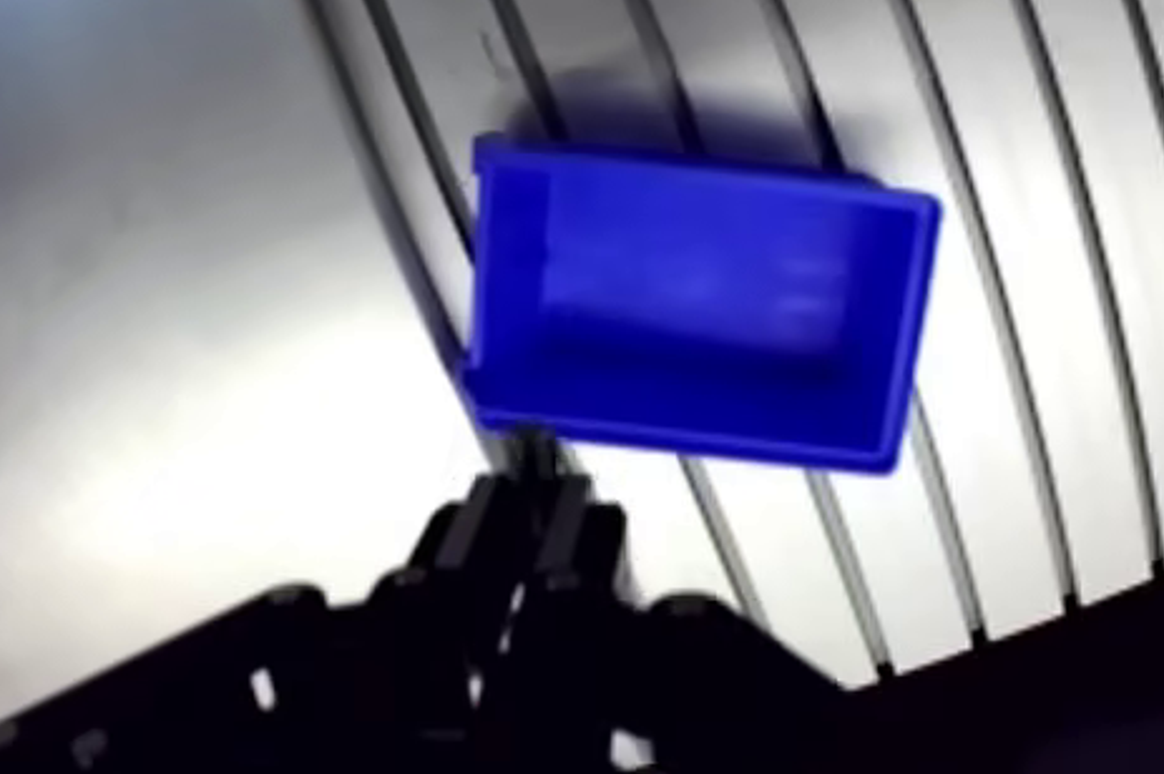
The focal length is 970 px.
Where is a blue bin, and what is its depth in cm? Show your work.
Location: (702, 292)
Edge pixels: (478, 282), (918, 332)
Size in the image = √((918 − 478)² + (332 − 282)²) = 443 px
True size ≈ 16.6 cm
Depth = focal length × true size / size in the image = 970 × 16.6 / 443 = 36.3 cm
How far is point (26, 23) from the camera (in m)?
0.34
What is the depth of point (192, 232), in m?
0.38
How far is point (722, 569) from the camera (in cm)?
44.0
